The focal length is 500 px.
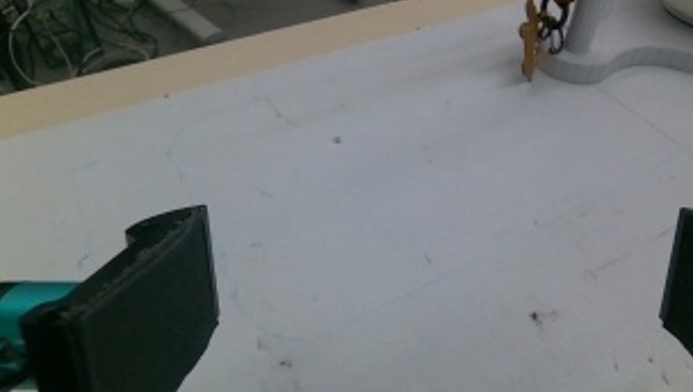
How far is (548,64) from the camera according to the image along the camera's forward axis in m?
0.349

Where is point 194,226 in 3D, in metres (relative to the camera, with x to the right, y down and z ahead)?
(-0.025, 0.005, 0.086)

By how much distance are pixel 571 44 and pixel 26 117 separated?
38.5 centimetres

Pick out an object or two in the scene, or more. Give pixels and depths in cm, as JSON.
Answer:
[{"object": "charm", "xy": [532, 35], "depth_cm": 33.5}]

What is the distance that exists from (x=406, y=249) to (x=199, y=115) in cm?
16.6

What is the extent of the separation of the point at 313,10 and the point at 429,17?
139.3cm

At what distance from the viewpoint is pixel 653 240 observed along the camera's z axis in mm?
250

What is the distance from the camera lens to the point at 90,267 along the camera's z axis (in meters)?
0.250

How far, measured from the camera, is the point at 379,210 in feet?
0.882

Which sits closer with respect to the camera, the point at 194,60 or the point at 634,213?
the point at 634,213

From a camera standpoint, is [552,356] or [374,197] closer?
[552,356]

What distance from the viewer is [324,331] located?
222 mm

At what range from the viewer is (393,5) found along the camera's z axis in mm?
467

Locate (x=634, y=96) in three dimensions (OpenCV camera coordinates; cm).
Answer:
(20.5, -7.1, 33.4)

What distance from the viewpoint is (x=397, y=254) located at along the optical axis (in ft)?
0.817

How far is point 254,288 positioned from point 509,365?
12.1cm

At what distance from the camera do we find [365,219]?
0.265 meters

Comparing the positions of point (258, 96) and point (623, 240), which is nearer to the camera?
point (623, 240)
